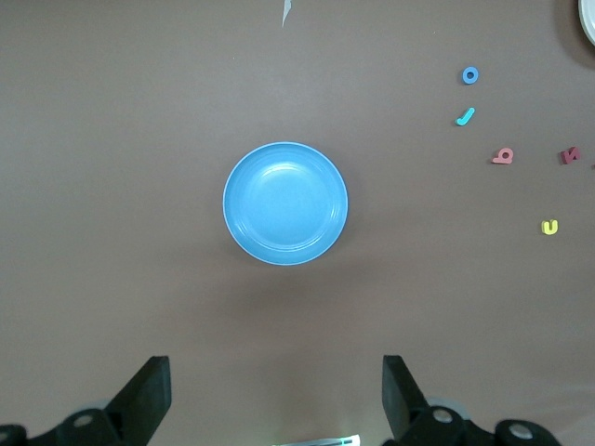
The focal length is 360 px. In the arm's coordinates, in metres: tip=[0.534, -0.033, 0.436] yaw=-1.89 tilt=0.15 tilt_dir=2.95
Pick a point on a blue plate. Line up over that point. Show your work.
Blue plate: pixel (285, 192)
Spot straight below the gripper: (288, 203)
Gap right in the picture: about -0.004 m
Gap up in the picture: about 0.019 m
Picture right, in the arm's axes = (cos(yaw), sin(yaw)) = (cos(-1.89), sin(-1.89)) = (-0.314, -0.949)
Picture up, in the arm's axes = (-sin(yaw), cos(yaw)) = (0.949, -0.314)
Move = gap right * picture right + gap up * picture up = -0.004 * (-0.314, -0.949) + 0.019 * (0.949, -0.314) = (0.019, -0.002) m
New position = tip + move = (0.534, -0.033) + (0.019, -0.002) = (0.553, -0.035) m
Distance to move = sqrt(0.019^2 + (-0.002)^2) = 0.019 m
Lined up to begin with (within 0.02 m)? 0.019 < 0.02, so yes
